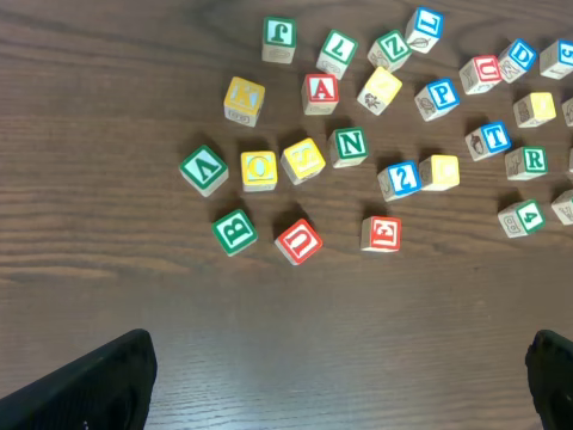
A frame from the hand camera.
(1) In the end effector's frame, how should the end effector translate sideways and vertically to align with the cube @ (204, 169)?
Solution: Move 11.5 centimetres left and 3.8 centimetres down.
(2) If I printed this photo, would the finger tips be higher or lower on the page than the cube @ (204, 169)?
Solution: In the photo, the finger tips appear lower than the cube @ (204, 169).
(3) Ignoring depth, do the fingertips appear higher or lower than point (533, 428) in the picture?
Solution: In the picture, the fingertips appear higher than point (533, 428).
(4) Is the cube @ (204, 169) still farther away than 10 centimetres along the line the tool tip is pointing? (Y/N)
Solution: Y.
